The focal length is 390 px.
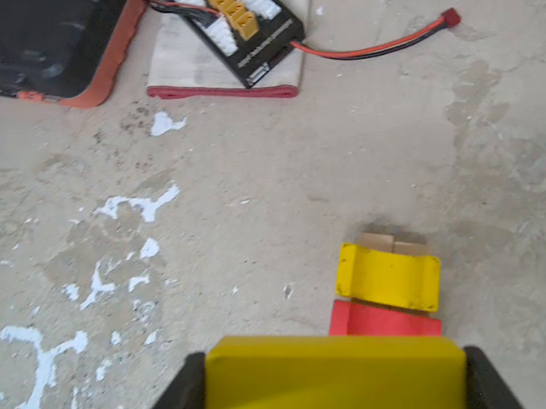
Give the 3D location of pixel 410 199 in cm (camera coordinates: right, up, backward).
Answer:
(10.0, 0.4, -27.4)

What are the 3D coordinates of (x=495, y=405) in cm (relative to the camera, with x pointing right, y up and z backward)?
(4.2, -3.5, -7.2)

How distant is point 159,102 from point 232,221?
125 mm

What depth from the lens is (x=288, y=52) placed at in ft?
1.044

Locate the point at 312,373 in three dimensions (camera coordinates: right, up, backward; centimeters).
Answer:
(0.9, -3.3, -8.8)

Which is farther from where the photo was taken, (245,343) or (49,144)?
(49,144)

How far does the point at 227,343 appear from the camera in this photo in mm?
96

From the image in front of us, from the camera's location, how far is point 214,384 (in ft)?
0.299

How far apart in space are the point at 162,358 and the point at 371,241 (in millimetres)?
162

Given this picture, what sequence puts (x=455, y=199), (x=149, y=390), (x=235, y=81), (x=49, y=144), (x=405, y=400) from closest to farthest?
(x=405, y=400)
(x=455, y=199)
(x=149, y=390)
(x=235, y=81)
(x=49, y=144)

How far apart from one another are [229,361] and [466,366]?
0.051 meters

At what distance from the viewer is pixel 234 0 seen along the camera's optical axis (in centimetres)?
32.0

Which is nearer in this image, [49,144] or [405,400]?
[405,400]

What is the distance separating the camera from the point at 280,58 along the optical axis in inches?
12.51

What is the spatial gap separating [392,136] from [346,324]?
0.137m

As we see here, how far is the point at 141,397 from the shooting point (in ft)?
0.963

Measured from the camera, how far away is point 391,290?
0.742 ft

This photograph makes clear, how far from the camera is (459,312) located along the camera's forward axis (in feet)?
0.819

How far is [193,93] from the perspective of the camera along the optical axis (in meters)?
0.337

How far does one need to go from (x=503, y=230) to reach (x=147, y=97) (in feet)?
0.995

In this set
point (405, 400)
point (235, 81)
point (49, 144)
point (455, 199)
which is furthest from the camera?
point (49, 144)

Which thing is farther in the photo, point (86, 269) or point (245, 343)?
point (86, 269)

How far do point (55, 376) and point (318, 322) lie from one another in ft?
0.620
